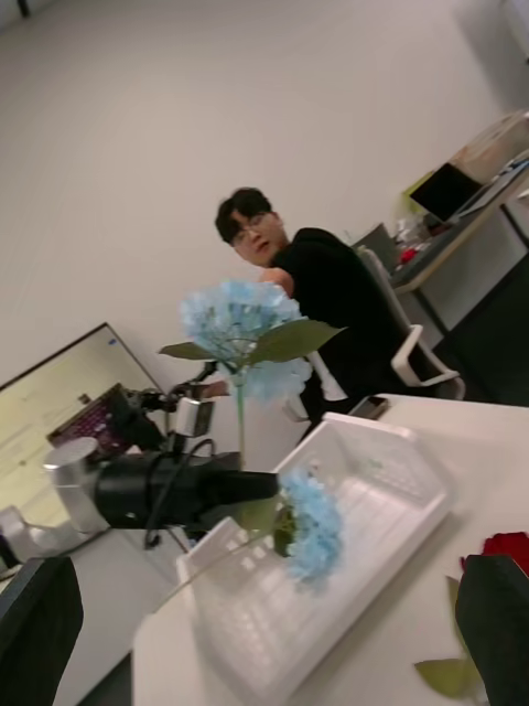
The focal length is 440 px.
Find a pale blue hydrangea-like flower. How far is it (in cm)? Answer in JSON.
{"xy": [316, 545], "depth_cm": 62.3}
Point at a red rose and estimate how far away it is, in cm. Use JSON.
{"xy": [513, 545], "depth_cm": 41.0}
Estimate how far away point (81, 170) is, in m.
2.189
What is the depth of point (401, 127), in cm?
267.0
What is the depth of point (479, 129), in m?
2.825
